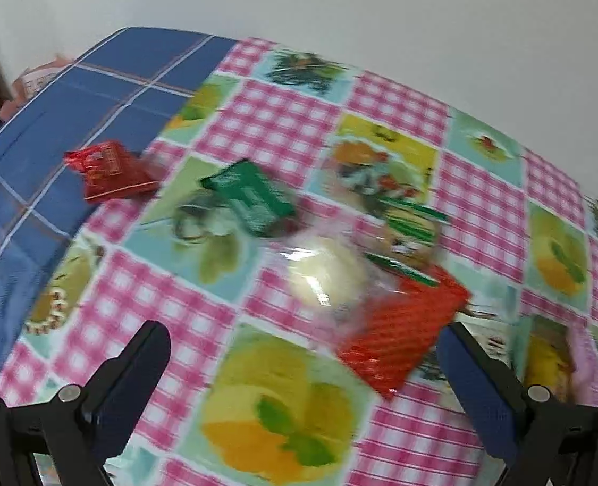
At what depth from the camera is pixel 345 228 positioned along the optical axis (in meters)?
0.29

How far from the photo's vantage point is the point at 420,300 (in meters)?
0.25

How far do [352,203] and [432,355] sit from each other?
0.16m

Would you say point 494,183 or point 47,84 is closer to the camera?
point 494,183

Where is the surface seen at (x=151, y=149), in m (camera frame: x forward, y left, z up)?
(0.314, 0.159, 0.099)

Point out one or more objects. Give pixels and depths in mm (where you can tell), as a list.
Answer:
- green packet [253,197]: 266 mm
- red foil pack [404,330]: 242 mm
- clear-wrapped pale bun [330,274]
- small red packet [112,170]: 254 mm

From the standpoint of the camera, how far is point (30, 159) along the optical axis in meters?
0.29

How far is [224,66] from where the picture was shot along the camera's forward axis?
36.8 centimetres

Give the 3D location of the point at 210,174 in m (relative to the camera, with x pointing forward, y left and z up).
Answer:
(0.304, 0.086, 0.066)

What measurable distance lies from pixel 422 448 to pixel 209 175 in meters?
0.31

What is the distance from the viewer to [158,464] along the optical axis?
180 millimetres

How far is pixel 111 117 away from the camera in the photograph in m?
0.34

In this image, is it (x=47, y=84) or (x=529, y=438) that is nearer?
(x=529, y=438)

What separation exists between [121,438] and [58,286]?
0.781 feet

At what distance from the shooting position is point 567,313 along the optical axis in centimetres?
26.7

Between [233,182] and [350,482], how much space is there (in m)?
0.26

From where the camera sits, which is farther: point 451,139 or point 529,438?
point 451,139

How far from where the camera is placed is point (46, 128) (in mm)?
321
